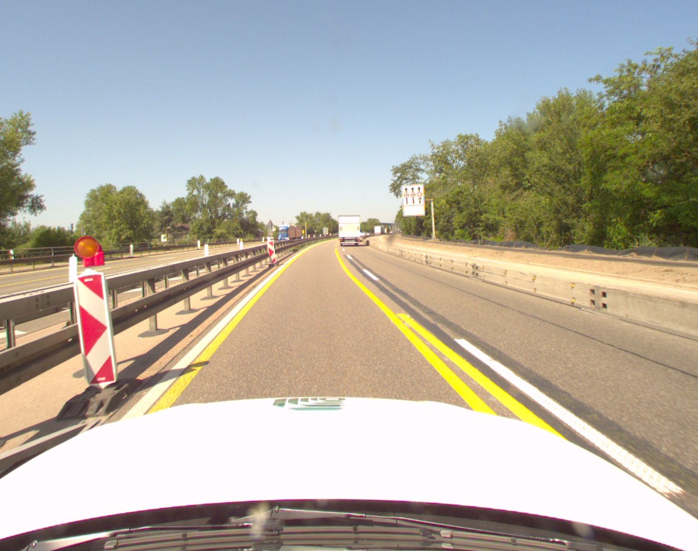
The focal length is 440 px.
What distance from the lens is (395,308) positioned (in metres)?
8.98

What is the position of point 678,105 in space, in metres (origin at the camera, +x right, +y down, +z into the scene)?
(12.68, -6.57, 18.12)

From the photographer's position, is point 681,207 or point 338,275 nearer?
point 338,275

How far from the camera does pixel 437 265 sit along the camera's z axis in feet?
61.4

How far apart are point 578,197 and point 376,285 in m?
21.3

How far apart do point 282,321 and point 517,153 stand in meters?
78.5

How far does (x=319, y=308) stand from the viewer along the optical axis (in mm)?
9009

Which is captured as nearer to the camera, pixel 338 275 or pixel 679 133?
pixel 338 275

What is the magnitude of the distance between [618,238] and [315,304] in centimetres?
2140

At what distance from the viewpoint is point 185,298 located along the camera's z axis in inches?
359

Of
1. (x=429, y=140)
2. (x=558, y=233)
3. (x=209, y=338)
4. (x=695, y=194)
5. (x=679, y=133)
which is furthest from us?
(x=429, y=140)

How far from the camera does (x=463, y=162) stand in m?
63.5

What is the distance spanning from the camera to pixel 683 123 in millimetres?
20301

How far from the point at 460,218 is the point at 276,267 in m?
34.0

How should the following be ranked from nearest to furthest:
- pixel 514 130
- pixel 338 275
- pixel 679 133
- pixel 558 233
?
pixel 338 275
pixel 679 133
pixel 558 233
pixel 514 130

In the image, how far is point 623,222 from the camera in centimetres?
2434

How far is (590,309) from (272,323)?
5.78 m

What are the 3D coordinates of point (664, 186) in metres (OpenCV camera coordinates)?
(14.35, -4.14, 21.75)

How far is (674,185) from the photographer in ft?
70.2

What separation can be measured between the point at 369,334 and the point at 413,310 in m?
2.20

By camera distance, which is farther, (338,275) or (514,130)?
(514,130)

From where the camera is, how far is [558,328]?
23.7ft

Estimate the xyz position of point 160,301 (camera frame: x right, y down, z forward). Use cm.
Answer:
(-291, 39, 661)
